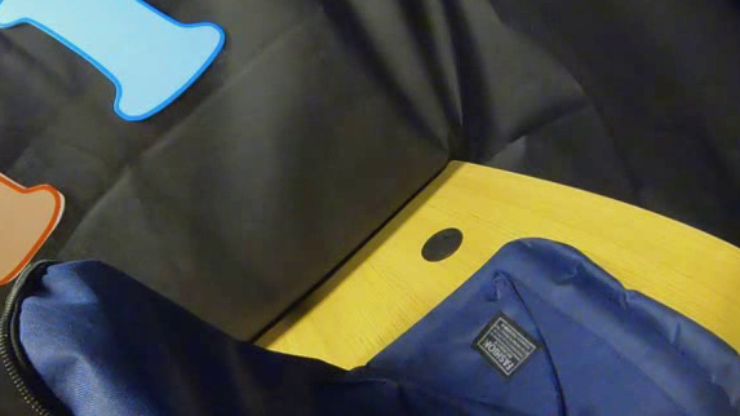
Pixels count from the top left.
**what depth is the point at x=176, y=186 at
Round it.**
18 inches

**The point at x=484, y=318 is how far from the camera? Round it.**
13 inches

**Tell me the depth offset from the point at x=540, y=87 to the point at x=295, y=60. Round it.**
-4 inches

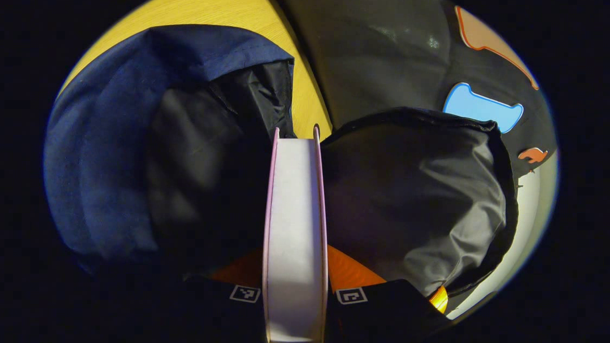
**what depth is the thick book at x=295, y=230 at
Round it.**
4 inches

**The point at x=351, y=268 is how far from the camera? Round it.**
4 inches

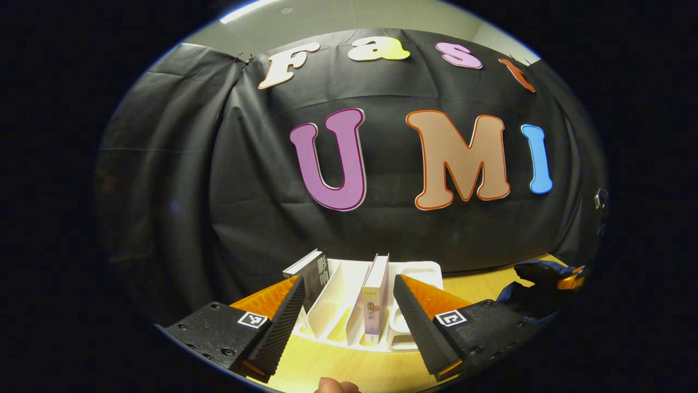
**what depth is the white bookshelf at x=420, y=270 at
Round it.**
15 inches

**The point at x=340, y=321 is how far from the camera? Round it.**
14 inches

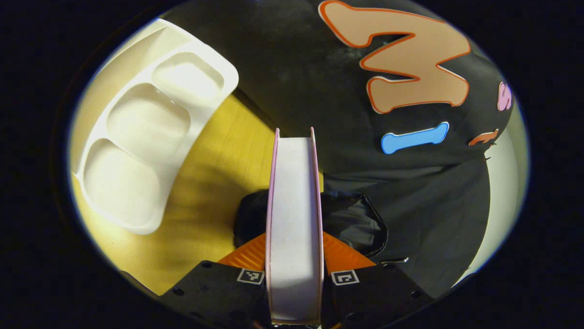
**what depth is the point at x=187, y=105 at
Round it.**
5 inches

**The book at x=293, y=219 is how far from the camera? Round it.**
3 inches

